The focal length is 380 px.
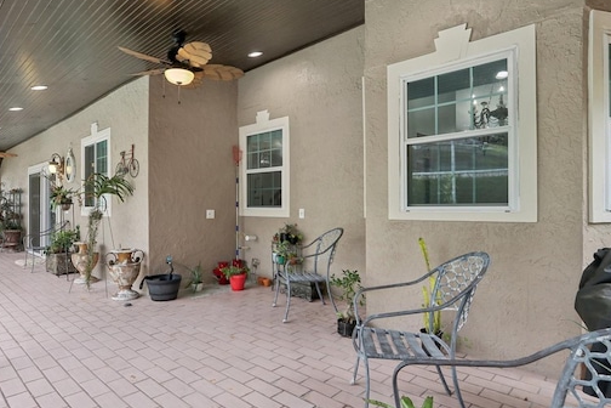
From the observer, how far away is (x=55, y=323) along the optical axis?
12.0 feet

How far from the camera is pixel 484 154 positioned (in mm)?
2979

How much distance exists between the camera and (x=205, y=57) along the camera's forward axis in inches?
135

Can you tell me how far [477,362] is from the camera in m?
1.30

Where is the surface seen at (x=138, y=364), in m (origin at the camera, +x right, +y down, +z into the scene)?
(-1.26, 1.21, 2.74)

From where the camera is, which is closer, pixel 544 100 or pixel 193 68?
pixel 544 100

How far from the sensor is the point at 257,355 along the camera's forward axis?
2.95m

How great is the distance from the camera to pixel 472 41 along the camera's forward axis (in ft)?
9.72

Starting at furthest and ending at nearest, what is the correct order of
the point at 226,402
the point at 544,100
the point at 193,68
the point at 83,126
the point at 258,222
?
the point at 83,126, the point at 258,222, the point at 193,68, the point at 544,100, the point at 226,402

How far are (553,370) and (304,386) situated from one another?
1.69m

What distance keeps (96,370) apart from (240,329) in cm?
127

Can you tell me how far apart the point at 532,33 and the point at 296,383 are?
9.36 feet

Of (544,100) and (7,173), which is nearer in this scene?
(544,100)

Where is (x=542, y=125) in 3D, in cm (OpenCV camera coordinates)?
(159, -53, 269)

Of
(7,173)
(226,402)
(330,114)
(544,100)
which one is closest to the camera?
(226,402)

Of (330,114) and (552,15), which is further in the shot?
(330,114)

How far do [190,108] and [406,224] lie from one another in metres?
3.48

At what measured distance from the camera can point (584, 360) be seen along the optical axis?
1137mm

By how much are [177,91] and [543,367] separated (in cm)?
488

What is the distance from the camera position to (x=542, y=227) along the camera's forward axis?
2690mm

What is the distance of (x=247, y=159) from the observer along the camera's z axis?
5.62 meters

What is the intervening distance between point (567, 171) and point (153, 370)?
10.3ft

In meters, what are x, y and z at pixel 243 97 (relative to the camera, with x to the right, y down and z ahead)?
(-0.96, -1.60, 5.61)
